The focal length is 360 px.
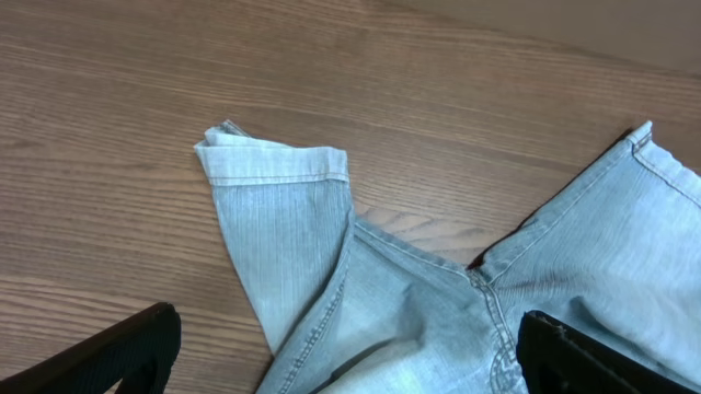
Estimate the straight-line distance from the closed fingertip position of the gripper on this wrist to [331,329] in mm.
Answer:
243

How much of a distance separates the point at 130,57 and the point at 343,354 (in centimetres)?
36.8

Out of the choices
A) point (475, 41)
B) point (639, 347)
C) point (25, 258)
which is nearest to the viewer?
point (25, 258)

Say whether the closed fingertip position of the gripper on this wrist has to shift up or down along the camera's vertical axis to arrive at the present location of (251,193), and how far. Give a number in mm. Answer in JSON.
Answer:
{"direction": "up", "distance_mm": 38}

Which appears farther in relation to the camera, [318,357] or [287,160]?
[287,160]

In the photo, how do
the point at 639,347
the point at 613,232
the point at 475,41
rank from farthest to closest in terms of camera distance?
the point at 475,41
the point at 613,232
the point at 639,347

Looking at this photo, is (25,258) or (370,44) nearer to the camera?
(25,258)

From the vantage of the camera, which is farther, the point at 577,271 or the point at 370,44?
the point at 370,44

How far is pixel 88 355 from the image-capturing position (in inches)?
2.54

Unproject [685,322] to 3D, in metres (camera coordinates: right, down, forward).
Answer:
(0.338, 0.126, 0.358)

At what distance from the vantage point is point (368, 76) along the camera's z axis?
0.399 m

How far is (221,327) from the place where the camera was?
31.2cm

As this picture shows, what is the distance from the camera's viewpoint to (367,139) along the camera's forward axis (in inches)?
14.87

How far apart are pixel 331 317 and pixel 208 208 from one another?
155 mm

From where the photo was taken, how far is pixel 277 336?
31.6 centimetres

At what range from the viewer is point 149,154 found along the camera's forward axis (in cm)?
34.4

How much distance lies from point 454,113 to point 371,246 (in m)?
0.180

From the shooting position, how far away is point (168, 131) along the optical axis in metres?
0.353

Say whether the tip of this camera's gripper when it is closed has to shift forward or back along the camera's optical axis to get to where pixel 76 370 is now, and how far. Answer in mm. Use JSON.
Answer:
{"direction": "back", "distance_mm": 34}

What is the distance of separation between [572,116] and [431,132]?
0.180 meters

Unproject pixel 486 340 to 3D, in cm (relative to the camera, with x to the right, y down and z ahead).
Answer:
(12.4, 13.1, 32.5)

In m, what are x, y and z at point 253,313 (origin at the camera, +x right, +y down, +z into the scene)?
(-0.088, 0.104, 0.318)

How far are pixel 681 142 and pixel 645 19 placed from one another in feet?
0.522

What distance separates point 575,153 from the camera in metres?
0.407

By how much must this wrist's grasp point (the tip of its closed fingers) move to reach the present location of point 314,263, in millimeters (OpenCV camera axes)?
(-34, 28, 242)

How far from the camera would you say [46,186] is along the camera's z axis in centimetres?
32.4

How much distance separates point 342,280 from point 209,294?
0.394ft
